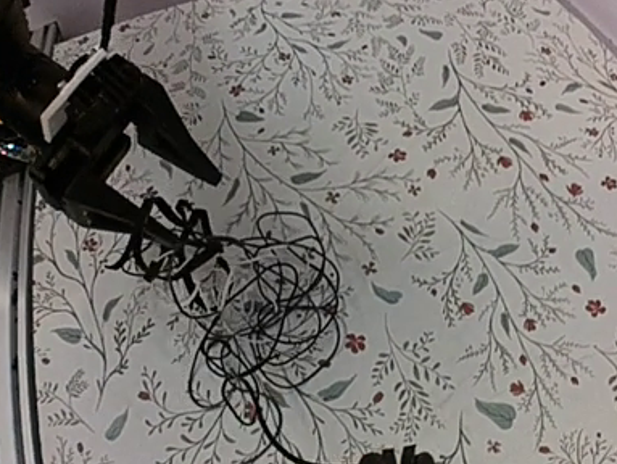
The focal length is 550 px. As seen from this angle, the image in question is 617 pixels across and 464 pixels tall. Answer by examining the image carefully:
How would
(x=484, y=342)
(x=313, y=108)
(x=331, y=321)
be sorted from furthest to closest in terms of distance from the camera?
1. (x=313, y=108)
2. (x=331, y=321)
3. (x=484, y=342)

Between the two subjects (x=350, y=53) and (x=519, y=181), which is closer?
(x=519, y=181)

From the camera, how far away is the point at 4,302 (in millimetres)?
481

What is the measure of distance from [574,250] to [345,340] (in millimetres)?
215

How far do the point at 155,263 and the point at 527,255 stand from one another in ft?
1.032

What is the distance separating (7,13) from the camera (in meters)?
0.268

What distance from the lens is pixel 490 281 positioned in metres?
0.437

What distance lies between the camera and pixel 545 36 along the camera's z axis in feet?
2.017

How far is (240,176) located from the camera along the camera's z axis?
1.756 feet

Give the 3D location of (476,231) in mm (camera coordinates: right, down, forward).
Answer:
(147, 0, 467)

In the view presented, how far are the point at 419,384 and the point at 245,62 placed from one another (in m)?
0.431

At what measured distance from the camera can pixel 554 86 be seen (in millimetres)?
561

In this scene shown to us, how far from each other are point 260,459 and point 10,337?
262 millimetres

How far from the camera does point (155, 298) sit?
46.8 cm

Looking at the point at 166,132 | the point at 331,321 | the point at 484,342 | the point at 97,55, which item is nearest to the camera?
the point at 97,55

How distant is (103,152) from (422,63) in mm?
402

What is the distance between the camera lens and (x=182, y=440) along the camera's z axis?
1.293ft

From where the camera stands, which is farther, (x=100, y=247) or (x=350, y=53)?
(x=350, y=53)

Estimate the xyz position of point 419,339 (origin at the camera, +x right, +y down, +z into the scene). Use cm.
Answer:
(8.5, 8.4, 41.8)

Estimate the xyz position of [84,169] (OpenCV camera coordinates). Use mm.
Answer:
(-141, -36, 324)

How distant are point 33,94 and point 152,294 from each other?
20.7 cm

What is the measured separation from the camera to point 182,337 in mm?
443

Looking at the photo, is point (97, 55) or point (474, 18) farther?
point (474, 18)
